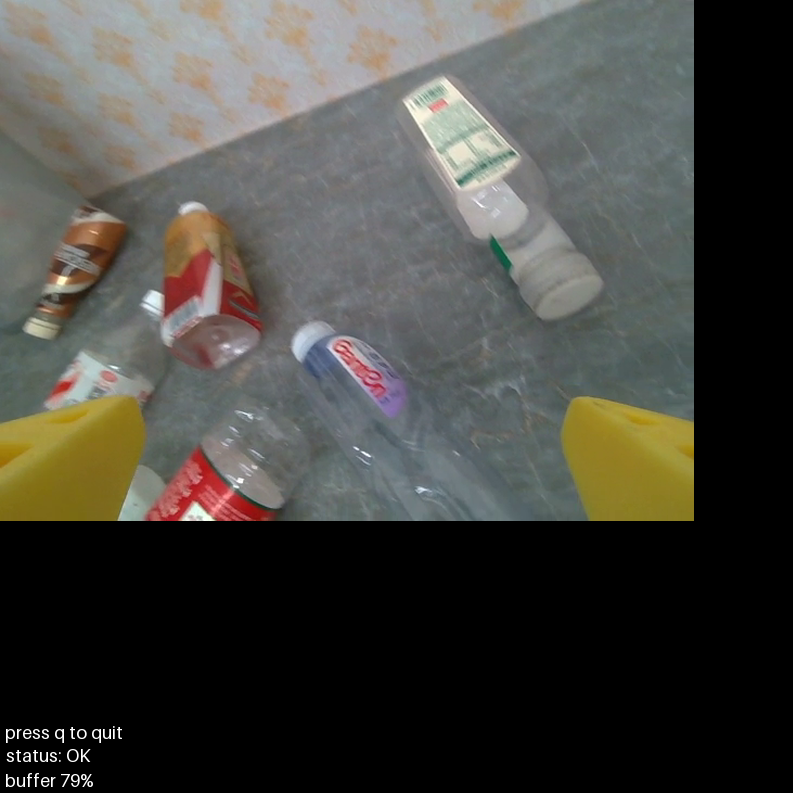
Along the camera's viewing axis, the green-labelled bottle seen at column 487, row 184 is 26 centimeters out.
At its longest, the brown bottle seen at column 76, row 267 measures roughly 17 centimeters.
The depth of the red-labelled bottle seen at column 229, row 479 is 24 centimeters.
